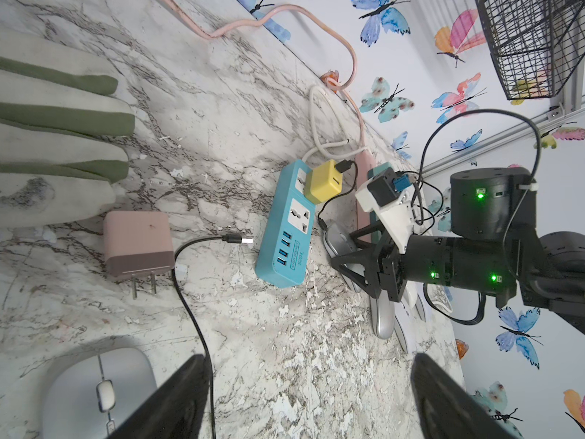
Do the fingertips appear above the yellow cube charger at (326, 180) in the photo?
no
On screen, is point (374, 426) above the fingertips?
no
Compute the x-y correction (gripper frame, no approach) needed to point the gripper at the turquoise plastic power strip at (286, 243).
left 23 mm, down 60 mm
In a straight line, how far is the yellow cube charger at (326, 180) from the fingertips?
231 mm
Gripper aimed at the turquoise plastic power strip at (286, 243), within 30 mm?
no
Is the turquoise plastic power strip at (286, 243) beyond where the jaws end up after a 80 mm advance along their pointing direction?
yes
